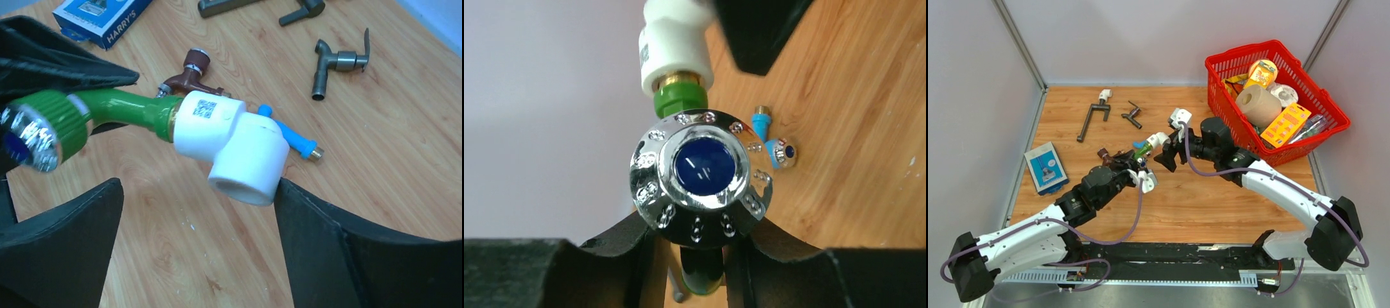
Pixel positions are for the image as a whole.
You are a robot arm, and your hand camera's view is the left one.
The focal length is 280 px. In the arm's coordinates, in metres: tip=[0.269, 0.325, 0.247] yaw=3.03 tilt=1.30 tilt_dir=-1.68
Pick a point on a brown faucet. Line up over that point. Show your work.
Brown faucet: at (191, 71)
Spot straight below the gripper: (198, 238)
Offset right in the image ≈ -0.009 m
Offset up in the image ≈ 0.240 m
Image right, in the arm's axes = (cos(yaw), sin(yaw)) = (cos(3.03), sin(3.03)) = (-0.994, 0.111)
Image up, in the arm's axes = (-sin(yaw), cos(yaw)) = (-0.111, -0.994)
Move = offset right × image right + offset up × image up = -0.009 × (-0.994, 0.111) + 0.240 × (-0.111, -0.994) = (-0.018, -0.240) m
Target = tip + move = (0.269, 0.325) + (-0.018, -0.240) = (0.251, 0.085) m
Length of the move = √((-0.018)² + (-0.240)²) = 0.241 m
Lined up before moving (within 0.02 m)? 0.241 ≥ 0.02, so no
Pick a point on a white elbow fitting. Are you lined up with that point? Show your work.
White elbow fitting: at (232, 144)
Spot straight below the gripper: (198, 238)
Offset right in the image ≈ 0.024 m
Offset up in the image ≈ 0.014 m
Image right, in the arm's axes = (cos(yaw), sin(yaw)) = (cos(3.03), sin(3.03)) = (-0.994, 0.111)
Image up, in the arm's axes = (-sin(yaw), cos(yaw)) = (-0.111, -0.994)
Move = offset right × image right + offset up × image up = 0.024 × (-0.994, 0.111) + 0.014 × (-0.111, -0.994) = (-0.025, -0.011) m
Target = tip + move = (0.269, 0.325) + (-0.025, -0.011) = (0.244, 0.314) m
Length of the move = √((-0.025)² + (-0.011)²) = 0.027 m
Lined up (within 0.02 m)? 0.027 ≥ 0.02, so no
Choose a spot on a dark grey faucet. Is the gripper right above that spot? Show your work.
Dark grey faucet: at (339, 61)
Spot straight below the gripper: (198, 238)
Offset right in the image ≈ 0.215 m
Offset up in the image ≈ 0.251 m
Image right, in the arm's axes = (cos(yaw), sin(yaw)) = (cos(3.03), sin(3.03)) = (-0.994, 0.111)
Image up, in the arm's axes = (-sin(yaw), cos(yaw)) = (-0.111, -0.994)
Move = offset right × image right + offset up × image up = 0.215 × (-0.994, 0.111) + 0.251 × (-0.111, -0.994) = (-0.242, -0.226) m
Target = tip + move = (0.269, 0.325) + (-0.242, -0.226) = (0.027, 0.099) m
Length of the move = √((-0.242)² + (-0.226)²) = 0.331 m
Lined up (within 0.02 m)? 0.331 ≥ 0.02, so no
